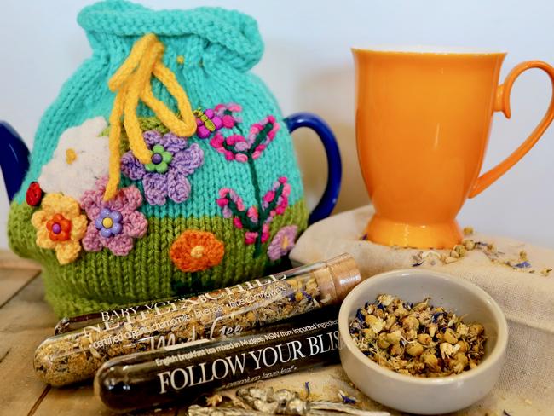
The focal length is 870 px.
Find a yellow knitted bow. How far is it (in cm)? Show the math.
Location: (141, 89)
Opposite edges: (112, 197), (155, 35)
Size in the image = √((155 - 112)² + (197 - 35)²) = 168 px
Actual size ≈ 9.1 cm
Distance = focal length × actual size / size in the image = 870 × 9.1 / 168 = 47.1 cm
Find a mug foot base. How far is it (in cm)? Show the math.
Location: (412, 234)
Opposite edges: (366, 231), (461, 237)
Size in the image = √((461 - 366)² + (237 - 231)²) = 95 px
Actual size ≈ 5.7 cm
Distance = focal length × actual size / size in the image = 870 × 5.7 / 95 = 52.2 cm
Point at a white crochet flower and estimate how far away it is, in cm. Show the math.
Location: (77, 160)
Opposite edges: (54, 192), (105, 120)
Size in the image = √((105 - 54)² + (192 - 120)²) = 88 px
Actual size ≈ 4.8 cm
Distance = focal length × actual size / size in the image = 870 × 4.8 / 88 = 47.5 cm
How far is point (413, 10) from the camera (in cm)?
56.0
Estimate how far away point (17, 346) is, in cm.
49.5
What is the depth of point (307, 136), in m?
0.616
